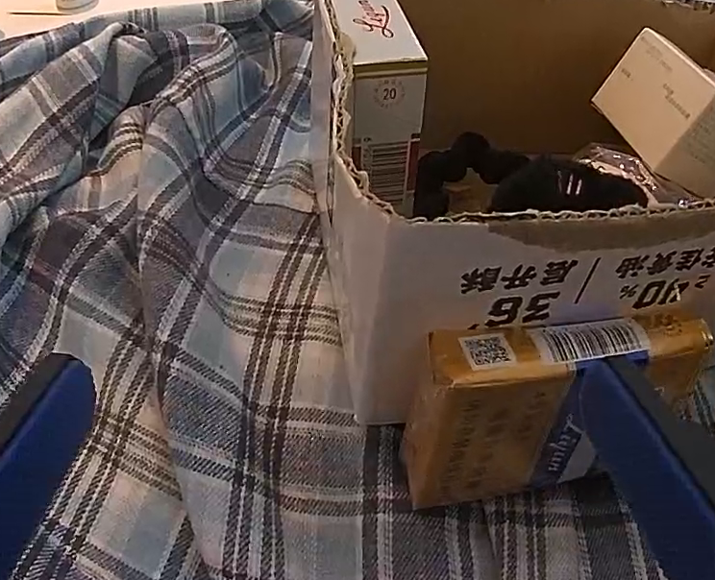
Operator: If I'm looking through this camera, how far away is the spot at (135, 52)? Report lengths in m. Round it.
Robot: Roughly 0.25 metres.
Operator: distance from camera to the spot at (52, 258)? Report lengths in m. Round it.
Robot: I'd say 0.20 metres.
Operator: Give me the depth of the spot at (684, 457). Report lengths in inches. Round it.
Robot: I'd estimate 3 inches.
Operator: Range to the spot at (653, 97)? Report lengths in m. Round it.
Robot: Roughly 0.20 metres.
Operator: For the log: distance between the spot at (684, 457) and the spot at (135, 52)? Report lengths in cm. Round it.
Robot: It comes to 27 centimetres.
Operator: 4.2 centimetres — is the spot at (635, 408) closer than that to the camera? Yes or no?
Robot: No
